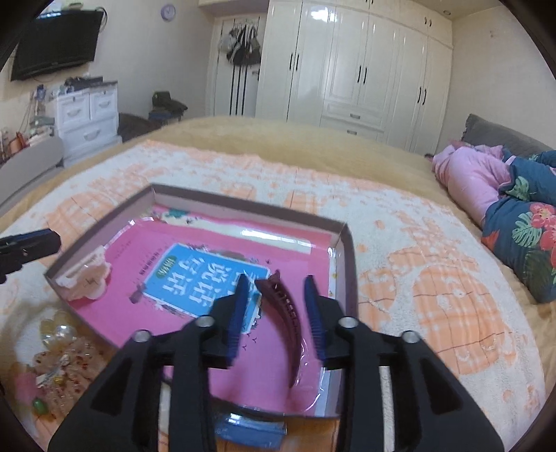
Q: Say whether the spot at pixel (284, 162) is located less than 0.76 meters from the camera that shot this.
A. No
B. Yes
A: B
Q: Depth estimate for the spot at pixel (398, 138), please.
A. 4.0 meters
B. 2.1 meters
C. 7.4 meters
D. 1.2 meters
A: B
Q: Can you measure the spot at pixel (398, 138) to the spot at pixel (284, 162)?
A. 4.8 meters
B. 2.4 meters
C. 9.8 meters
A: B
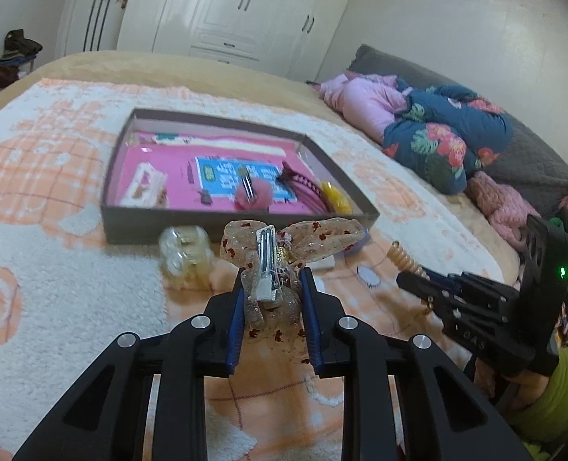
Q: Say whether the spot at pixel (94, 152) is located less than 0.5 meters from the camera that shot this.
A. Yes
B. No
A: A
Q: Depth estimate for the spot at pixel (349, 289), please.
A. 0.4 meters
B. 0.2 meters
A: B
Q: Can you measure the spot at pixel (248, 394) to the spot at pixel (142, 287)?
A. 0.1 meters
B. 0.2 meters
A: A
